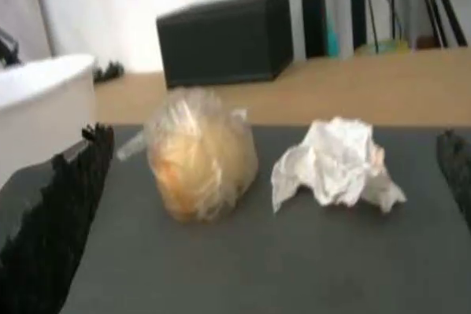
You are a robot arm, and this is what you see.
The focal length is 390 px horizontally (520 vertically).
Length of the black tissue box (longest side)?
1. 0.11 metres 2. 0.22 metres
2
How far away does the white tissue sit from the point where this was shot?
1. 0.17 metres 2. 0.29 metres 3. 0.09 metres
2
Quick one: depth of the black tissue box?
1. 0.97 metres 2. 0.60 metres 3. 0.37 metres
2
